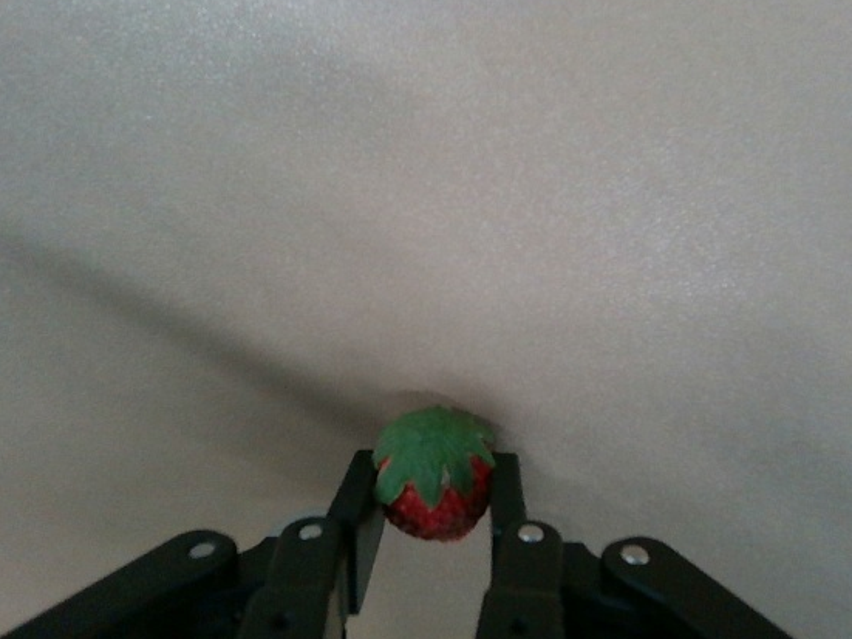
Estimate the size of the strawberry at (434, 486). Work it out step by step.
True span ~ 3.1 cm
Edge pixels: (434, 406), (434, 539)
Apparent span = 539 - 406 = 133 px
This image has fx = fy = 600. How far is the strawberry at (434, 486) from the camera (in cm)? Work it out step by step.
Distance = focal length * true span / apparent span = 600 * 3.1 / 133 = 14.0 cm
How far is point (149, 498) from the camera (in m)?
0.154
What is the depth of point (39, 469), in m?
0.152
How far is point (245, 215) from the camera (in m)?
0.144
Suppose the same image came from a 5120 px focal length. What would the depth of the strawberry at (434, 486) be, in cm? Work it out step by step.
Distance = focal length * true span / apparent span = 5120 * 3.1 / 133 = 119.3 cm
